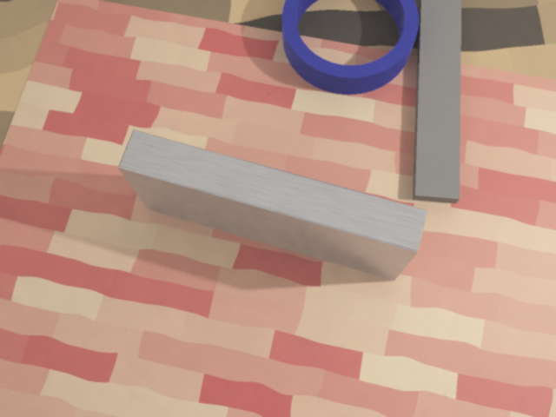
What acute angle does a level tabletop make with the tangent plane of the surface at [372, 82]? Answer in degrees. 90 deg
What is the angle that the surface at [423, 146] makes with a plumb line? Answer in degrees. 90 deg
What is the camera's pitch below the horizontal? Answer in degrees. 72 deg
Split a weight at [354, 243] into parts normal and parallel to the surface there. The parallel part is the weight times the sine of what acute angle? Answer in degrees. 90 deg
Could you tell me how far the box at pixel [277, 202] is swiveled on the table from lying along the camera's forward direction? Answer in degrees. 70 deg
